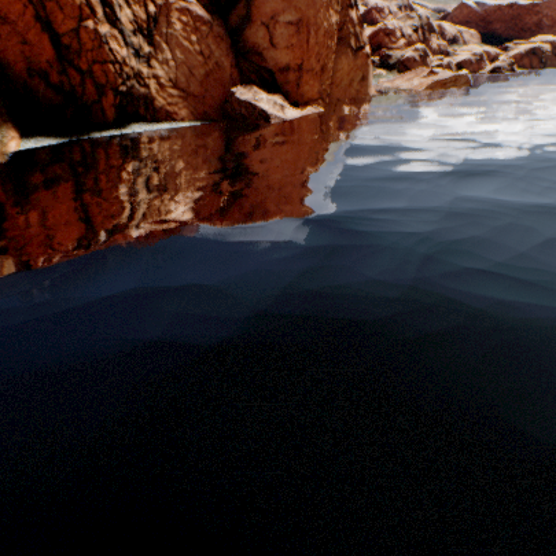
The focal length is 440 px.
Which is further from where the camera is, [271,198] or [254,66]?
[254,66]

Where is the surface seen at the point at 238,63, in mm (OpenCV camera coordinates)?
(-4182, -21041, 46823)

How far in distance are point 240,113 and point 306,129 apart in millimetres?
8135

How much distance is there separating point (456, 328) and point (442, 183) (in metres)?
14.2

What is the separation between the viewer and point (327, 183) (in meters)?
24.2

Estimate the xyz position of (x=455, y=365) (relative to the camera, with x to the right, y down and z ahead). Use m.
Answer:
(4.07, 2.08, 10.26)

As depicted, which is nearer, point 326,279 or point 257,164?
point 326,279

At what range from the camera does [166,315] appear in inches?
485

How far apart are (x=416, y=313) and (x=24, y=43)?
133 feet

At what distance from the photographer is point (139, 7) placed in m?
41.4

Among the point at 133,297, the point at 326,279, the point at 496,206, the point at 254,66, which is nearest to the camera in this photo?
the point at 133,297

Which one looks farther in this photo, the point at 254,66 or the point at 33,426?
the point at 254,66

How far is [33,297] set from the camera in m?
13.3

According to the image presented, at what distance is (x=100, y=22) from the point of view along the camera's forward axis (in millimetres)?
38675

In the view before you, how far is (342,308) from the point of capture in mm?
12596

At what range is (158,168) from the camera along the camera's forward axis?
2795 cm

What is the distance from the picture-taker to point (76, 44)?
38.1 metres

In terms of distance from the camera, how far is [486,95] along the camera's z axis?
56.7 metres

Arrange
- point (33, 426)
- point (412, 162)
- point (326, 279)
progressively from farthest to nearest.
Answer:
point (412, 162), point (326, 279), point (33, 426)

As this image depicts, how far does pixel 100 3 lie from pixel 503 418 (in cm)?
4359

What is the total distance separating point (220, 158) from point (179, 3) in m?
22.6

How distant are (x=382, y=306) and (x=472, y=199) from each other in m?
11.3

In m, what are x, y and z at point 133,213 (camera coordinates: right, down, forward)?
(-6.61, -2.85, 20.15)
